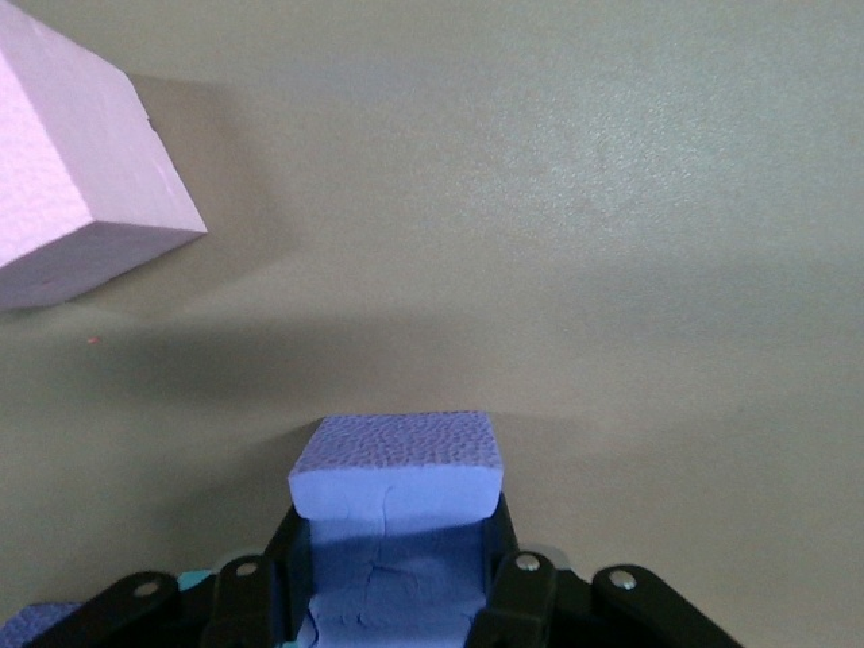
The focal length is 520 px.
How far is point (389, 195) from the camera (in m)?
0.183
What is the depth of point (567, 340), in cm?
19.2
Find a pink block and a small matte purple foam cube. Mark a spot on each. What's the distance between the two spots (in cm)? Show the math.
Pink block: at (95, 196), depth ~ 12.7 cm
Small matte purple foam cube: at (397, 469), depth ~ 13.6 cm
Gap in the image plane ~ 10.1 cm
Depth gap = 13.6 - 12.7 = 0.9 cm
Distance = sqrt(gap in the image plane**2 + depth gap**2) = sqrt(10.1**2 + 0.9**2) = 10.1 cm
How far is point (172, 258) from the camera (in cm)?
18.4
